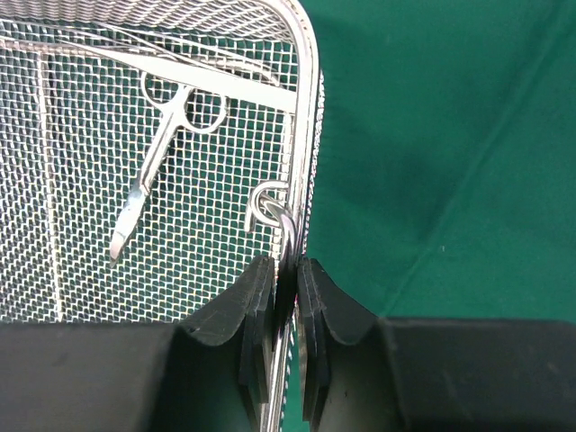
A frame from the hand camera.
Along the viewing direction, how far away is point (531, 165)? -> About 17 cm.
Depth to point (155, 267), please. -> About 25 cm.
Taking depth into account, what's the distance between point (155, 267) and point (499, 150)? -> About 23 cm.
What is the direct line distance between point (531, 165) and point (180, 265)? -> About 21 cm.
How far apart, point to point, are point (211, 187) and point (356, 226)? -> About 9 cm.
Estimate how far from the lens point (180, 265) is. -> About 24 cm.
what is distance of point (499, 150) to the camera -> About 17 cm.
Give me the depth of point (236, 119). -> About 20 cm.
